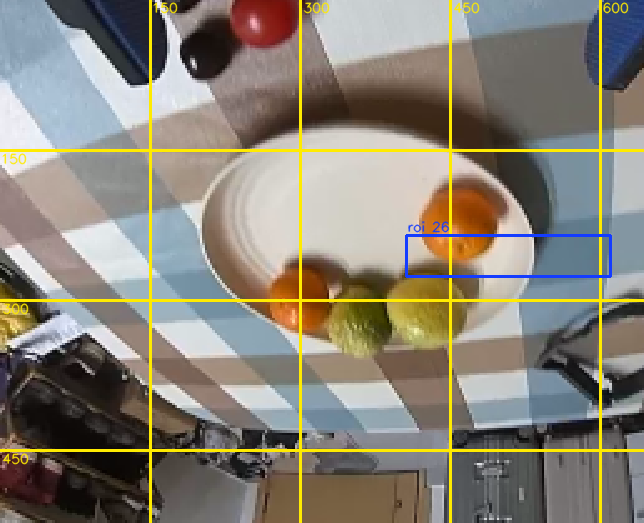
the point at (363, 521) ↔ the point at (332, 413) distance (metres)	1.994
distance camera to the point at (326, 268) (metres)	0.341
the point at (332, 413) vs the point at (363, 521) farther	point at (363, 521)
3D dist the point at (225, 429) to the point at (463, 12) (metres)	2.109
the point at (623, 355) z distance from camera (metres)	0.391
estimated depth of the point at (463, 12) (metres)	0.192
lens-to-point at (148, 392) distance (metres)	1.545
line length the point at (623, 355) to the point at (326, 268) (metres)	0.282
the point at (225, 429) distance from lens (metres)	2.069
